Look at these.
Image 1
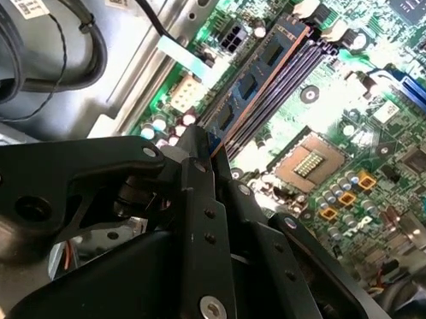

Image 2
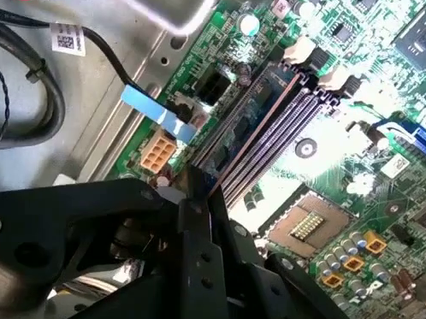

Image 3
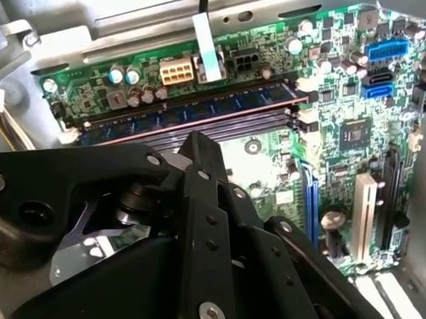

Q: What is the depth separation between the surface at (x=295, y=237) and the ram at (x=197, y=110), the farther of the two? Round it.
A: 0.08 m.
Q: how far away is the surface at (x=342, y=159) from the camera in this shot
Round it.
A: 0.25 m.
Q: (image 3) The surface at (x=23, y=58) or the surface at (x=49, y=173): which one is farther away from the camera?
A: The surface at (x=23, y=58).
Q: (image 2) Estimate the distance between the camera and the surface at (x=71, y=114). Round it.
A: 0.17 m.
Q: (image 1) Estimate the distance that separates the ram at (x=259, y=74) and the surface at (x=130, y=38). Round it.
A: 0.09 m.
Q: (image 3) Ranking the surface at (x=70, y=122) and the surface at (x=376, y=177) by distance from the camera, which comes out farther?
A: The surface at (x=376, y=177).
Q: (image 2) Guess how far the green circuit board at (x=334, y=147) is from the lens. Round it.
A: 0.17 m.
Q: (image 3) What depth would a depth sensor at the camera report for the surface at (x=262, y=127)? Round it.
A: 0.23 m.
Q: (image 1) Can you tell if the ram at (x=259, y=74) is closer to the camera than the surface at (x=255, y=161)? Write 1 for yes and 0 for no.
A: 1
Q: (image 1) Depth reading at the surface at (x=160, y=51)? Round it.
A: 0.20 m.
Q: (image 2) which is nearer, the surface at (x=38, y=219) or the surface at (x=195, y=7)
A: The surface at (x=38, y=219).
